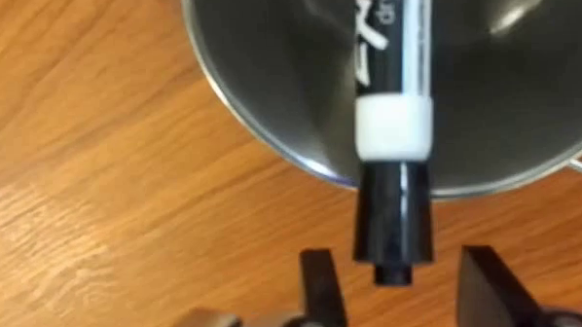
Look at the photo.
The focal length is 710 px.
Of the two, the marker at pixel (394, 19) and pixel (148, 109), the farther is pixel (148, 109).
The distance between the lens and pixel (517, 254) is 0.257 meters.
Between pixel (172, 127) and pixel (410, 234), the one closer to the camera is pixel (410, 234).
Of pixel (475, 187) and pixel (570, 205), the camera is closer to pixel (475, 187).
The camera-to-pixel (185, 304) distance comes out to 0.309 meters.
